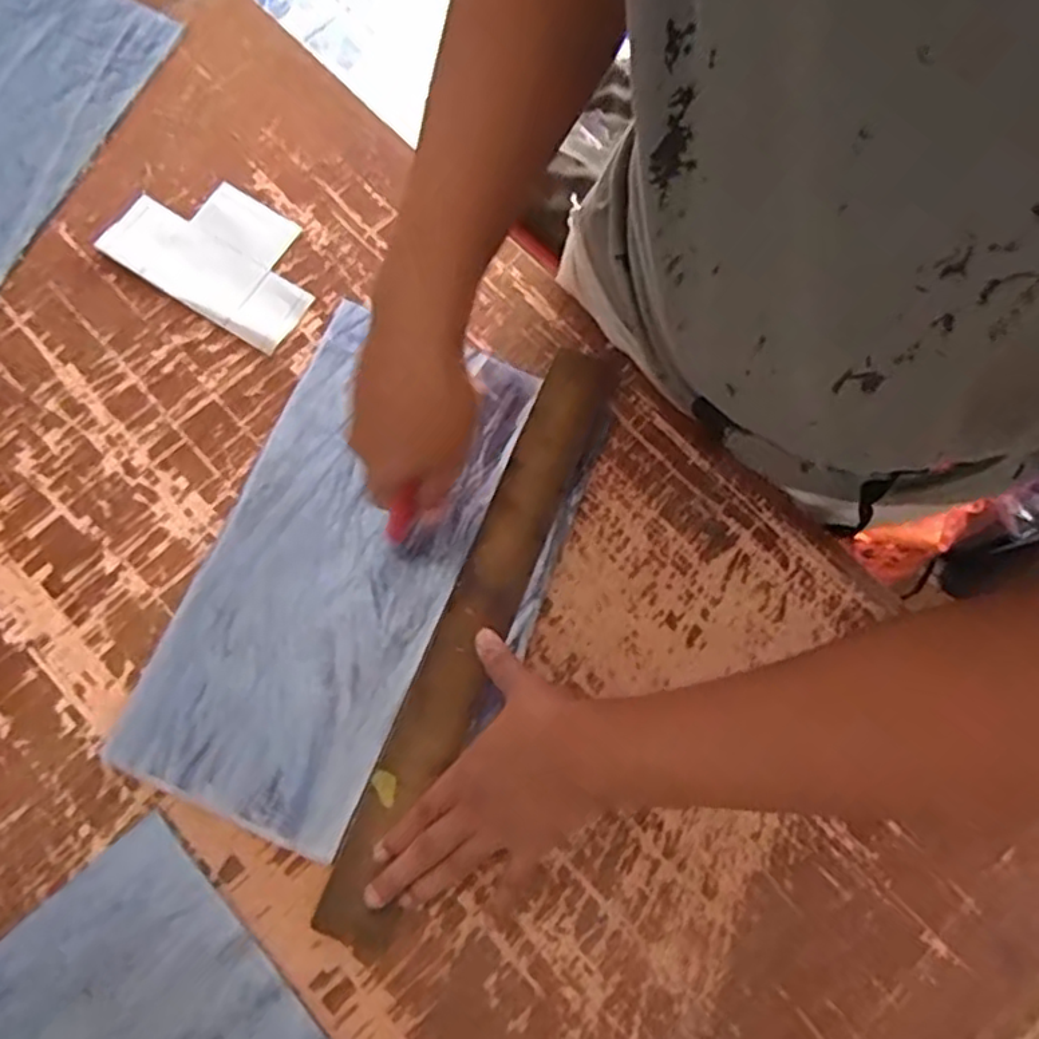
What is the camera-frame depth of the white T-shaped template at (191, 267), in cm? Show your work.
Opposite edges: (130, 205), (307, 311)
Real size across the line of sight: about 16.5 cm
Size in the image = sqrt((307 - 130)^2 + (311 - 205)^2) = 206 px
Focal length: about 790 px
Distance from the camera = focal length * real size / size in the image = 790 * 16.5 / 206 = 63.3 cm
